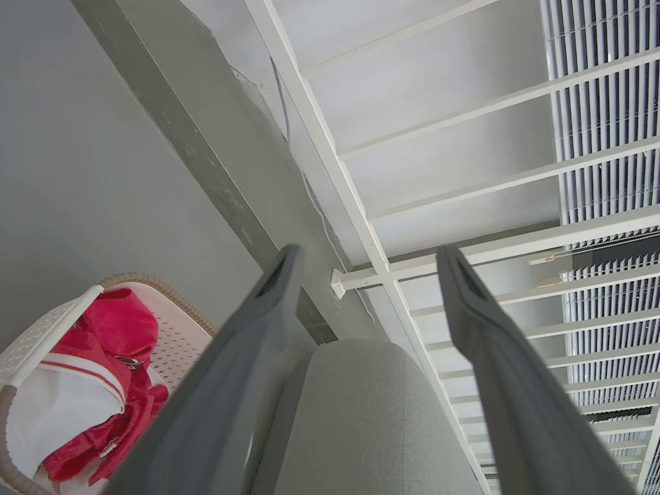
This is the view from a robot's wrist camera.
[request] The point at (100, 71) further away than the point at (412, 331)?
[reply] No
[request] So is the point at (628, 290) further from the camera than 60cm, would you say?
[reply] Yes
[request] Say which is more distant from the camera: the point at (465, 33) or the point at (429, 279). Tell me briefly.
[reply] I'd go with the point at (429, 279).
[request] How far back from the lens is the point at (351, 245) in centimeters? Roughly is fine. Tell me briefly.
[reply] The camera is 118cm from the point at (351, 245).
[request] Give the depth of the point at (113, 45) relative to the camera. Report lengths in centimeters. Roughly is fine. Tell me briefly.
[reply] The point at (113, 45) sits about 57cm away.
